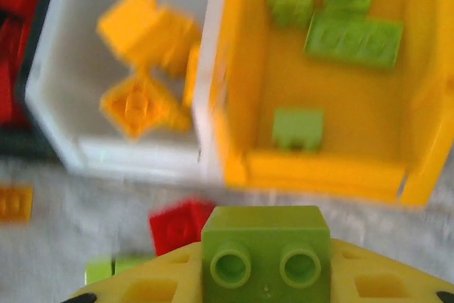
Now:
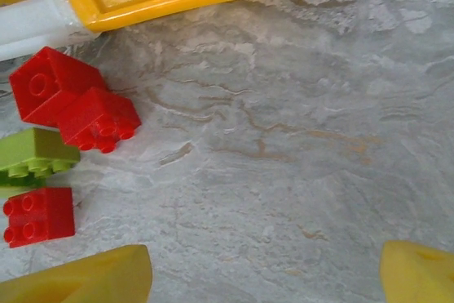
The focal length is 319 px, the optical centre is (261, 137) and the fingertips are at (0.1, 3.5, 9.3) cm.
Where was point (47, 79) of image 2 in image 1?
[186, 225]
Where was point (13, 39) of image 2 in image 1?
[146, 165]
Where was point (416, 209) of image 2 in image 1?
out of view
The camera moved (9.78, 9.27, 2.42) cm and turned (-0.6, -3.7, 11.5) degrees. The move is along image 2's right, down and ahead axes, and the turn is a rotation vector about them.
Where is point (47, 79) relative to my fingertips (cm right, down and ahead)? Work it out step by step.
Same point in image 1: (186, 225)
Lens distortion: small
Corrected for the turn = (186, 225) rotated by (0.6, 3.7, -11.5) degrees = (226, 231)
Disparity in x = 226 - 47 = 179 px
Pixels from centre = 226 - 261 = -35 px
Depth = (focal length * move right - pixels from centre * move ahead) / disparity = (319 * 9.78 - (-35) * 2.42) / 179 = (3119.82 - (-84.7)) / 179 = 3204.52 / 179 = 17.9 cm
Right of the camera ~ -12.2 cm
Down from the camera ~ -3.3 cm
From the fingertips = (right, down, depth) - fingertips = (-12.2, -3.3, 17.9) - (0.1, 3.5, 9.3) = (-12.3, -6.8, 8.6) cm
Between the fingers? no
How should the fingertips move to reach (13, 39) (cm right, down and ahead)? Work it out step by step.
Same point in image 1: (146, 165)
Lens distortion: small
Corrected for the turn = (146, 165) rotated by (0.6, 3.7, -11.5) degrees = (176, 181)
Disparity in x = 176 - 13 = 163 px
Pixels from centre = 176 - 261 = -85 px
Depth = (focal length * move right - pixels from centre * move ahead) / disparity = (319 * 9.78 - (-85) * 2.42) / 163 = (3119.82 - (-205.7)) / 163 = 3325.52 / 163 = 20.4 cm
Right of the camera ~ -16.1 cm
Down from the camera ~ -6.3 cm
From the fingertips = (right, down, depth) - fingertips = (-16.1, -6.3, 20.4) - (0.1, 3.5, 9.3) = (-16.2, -9.8, 11.1) cm
Between the fingers? no
